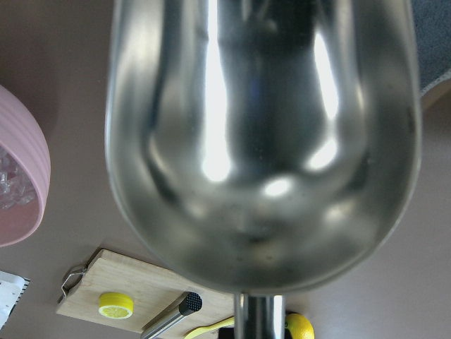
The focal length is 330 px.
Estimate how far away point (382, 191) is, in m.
0.141
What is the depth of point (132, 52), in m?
0.154
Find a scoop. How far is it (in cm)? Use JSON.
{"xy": [262, 139], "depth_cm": 13.5}
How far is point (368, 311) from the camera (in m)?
0.657
